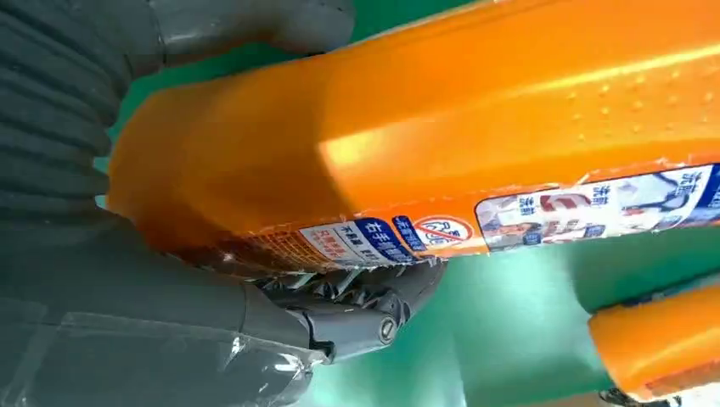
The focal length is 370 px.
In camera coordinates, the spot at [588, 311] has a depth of 8.5 inches.
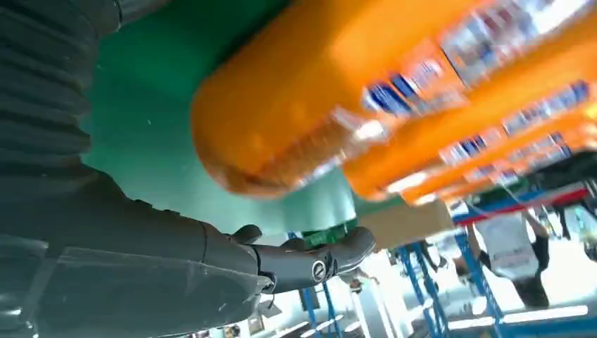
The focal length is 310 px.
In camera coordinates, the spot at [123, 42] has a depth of 5.8 inches.
